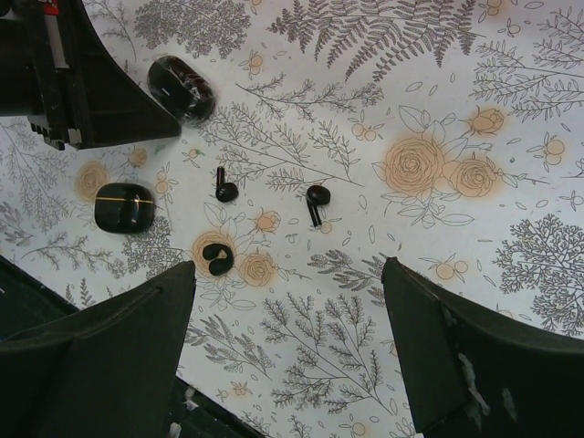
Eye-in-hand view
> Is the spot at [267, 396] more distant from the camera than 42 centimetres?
no
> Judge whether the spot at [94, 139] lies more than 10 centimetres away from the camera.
yes
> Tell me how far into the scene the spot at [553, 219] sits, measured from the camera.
approx. 22.9 centimetres
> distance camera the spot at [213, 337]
approx. 29.5 centimetres
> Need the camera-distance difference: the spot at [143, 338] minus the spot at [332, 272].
approx. -17.1 centimetres
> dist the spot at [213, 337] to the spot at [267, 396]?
approx. 6.4 centimetres
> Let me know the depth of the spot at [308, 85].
approx. 28.2 centimetres
